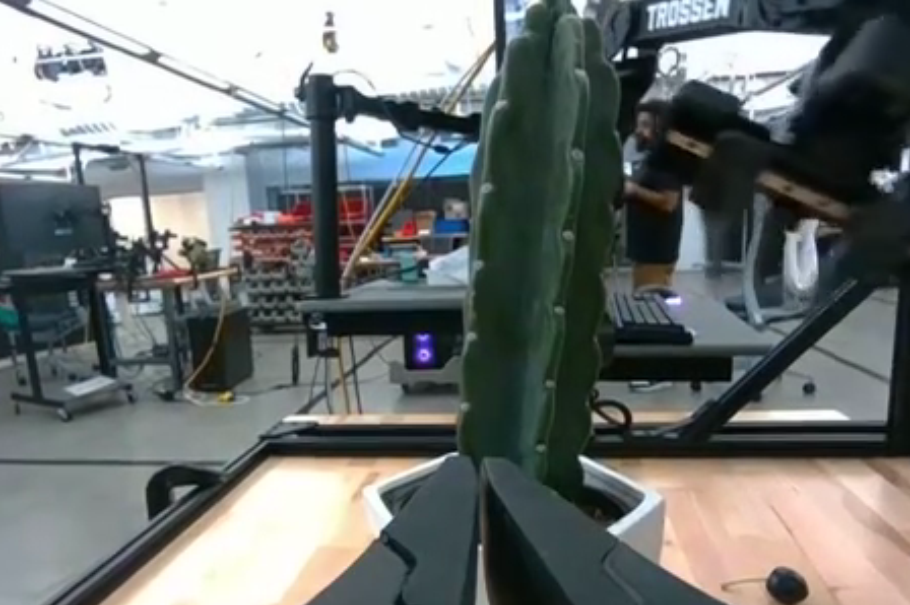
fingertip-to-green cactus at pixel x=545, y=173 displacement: 0.042 m to the right, 0.039 m up, 0.188 m forward
